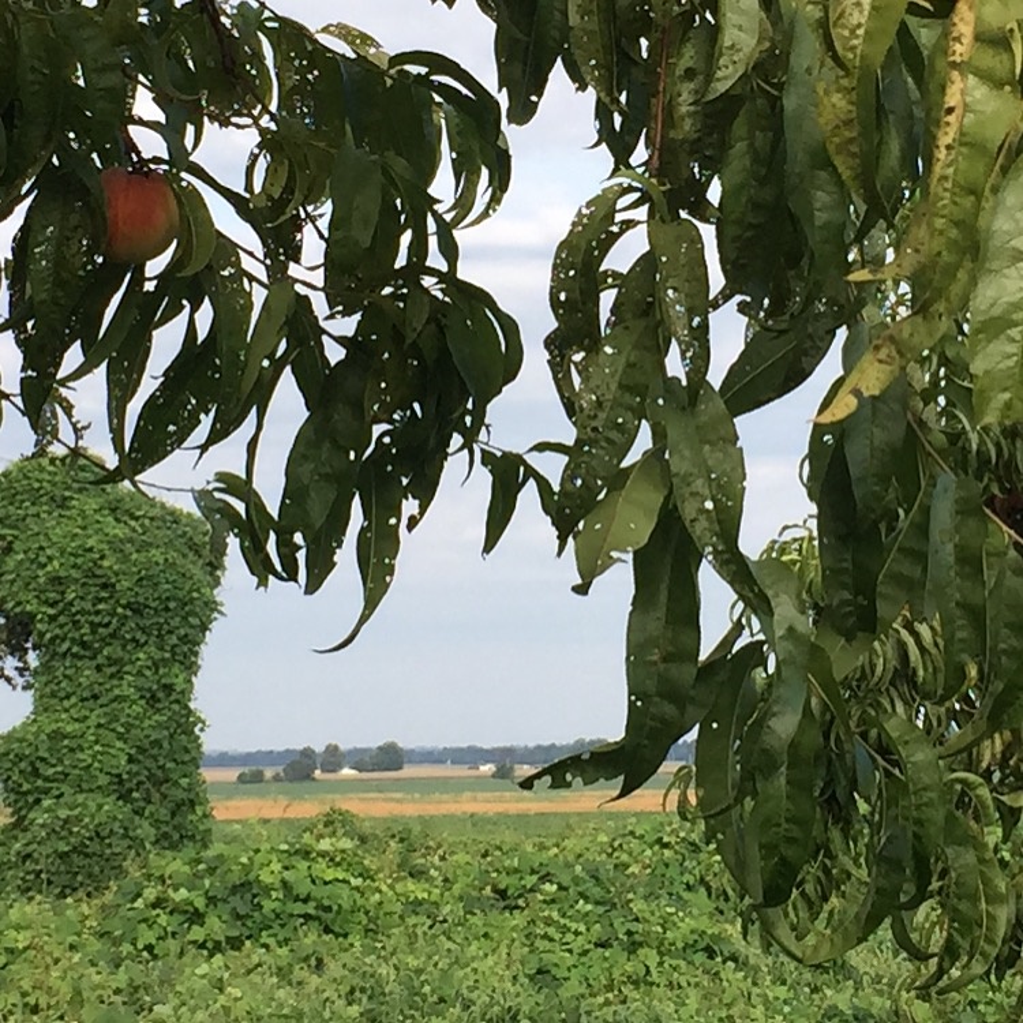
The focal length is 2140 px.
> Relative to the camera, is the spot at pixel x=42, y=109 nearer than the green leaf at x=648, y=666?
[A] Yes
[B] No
B
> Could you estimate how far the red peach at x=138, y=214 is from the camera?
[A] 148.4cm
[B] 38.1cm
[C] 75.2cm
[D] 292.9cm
A
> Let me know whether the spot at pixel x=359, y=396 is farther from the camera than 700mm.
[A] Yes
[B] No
A
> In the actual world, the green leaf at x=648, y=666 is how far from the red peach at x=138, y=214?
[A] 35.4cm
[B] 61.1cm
B
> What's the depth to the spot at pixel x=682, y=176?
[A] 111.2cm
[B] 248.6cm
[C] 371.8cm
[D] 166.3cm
A
